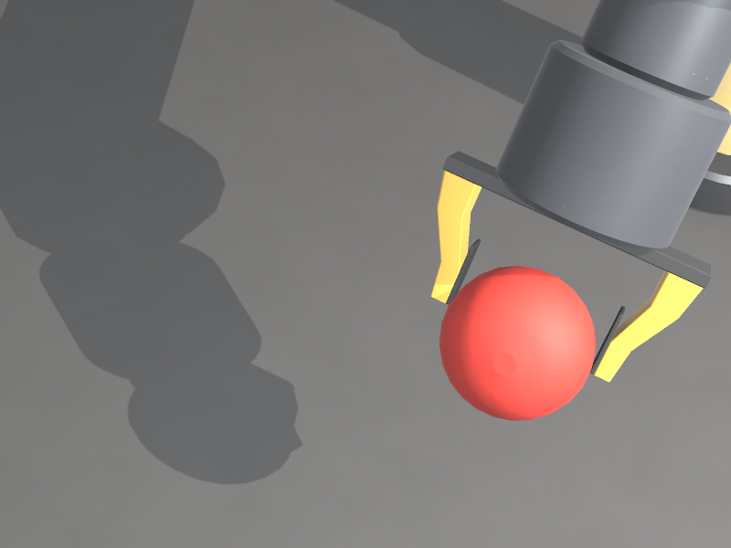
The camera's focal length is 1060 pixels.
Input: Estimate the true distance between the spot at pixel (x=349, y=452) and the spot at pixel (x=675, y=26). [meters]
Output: 0.310 m.
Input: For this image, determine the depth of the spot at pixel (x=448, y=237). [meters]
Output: 0.451 m.
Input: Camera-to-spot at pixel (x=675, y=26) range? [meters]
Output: 0.387 m.
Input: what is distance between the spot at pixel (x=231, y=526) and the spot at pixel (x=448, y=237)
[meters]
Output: 0.213 m.
